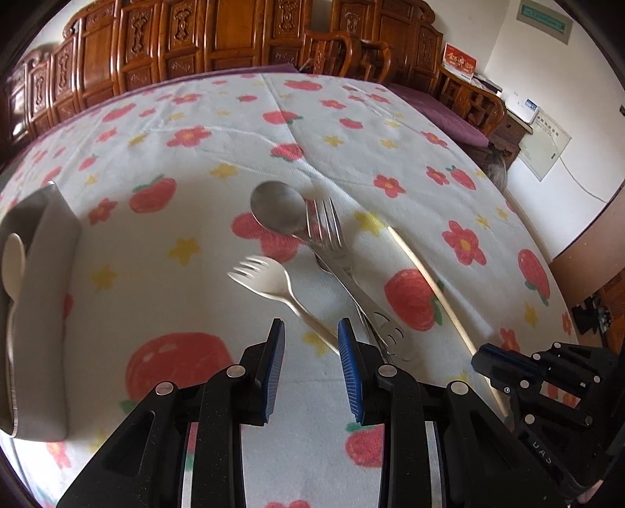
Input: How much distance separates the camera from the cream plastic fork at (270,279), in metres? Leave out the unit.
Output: 0.148
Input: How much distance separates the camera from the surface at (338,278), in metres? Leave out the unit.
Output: 0.160
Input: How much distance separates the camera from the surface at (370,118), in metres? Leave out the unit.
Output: 0.329
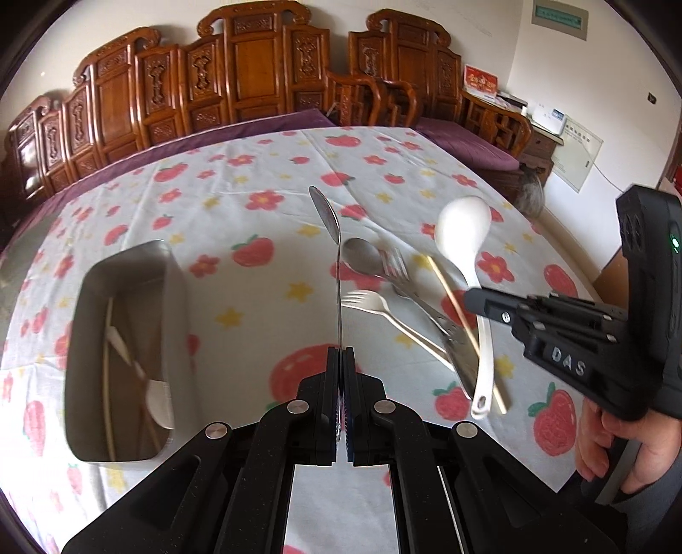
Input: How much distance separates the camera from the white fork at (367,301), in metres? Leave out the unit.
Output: 0.243
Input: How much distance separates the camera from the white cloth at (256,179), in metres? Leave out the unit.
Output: 0.391
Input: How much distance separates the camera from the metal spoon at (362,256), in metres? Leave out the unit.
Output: 0.281
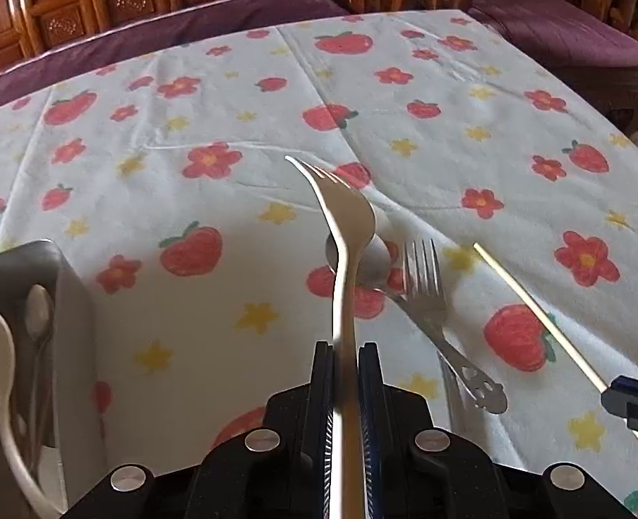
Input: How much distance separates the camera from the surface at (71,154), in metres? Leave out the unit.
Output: 0.414
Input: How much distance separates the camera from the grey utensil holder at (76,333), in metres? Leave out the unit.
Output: 0.242
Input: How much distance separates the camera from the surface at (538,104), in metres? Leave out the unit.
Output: 0.433
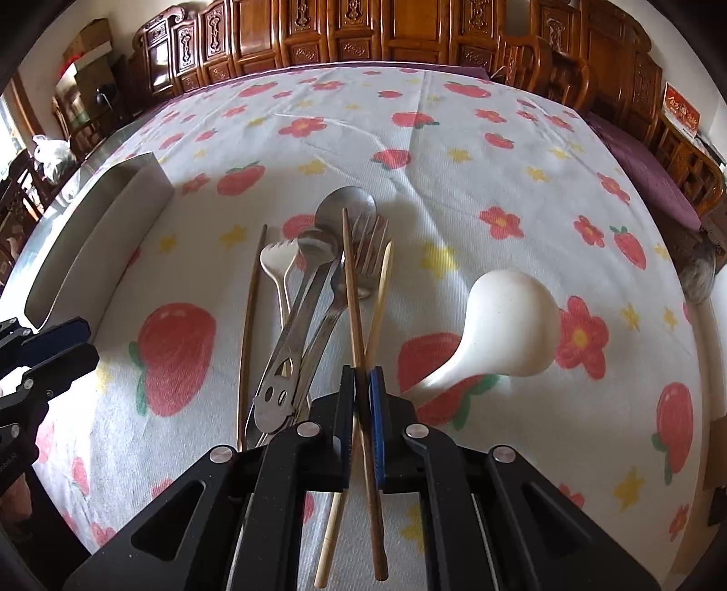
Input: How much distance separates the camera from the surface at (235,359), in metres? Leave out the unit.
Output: 0.146
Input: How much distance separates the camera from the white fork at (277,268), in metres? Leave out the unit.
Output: 0.149
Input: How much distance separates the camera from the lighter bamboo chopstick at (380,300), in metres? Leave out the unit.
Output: 0.154
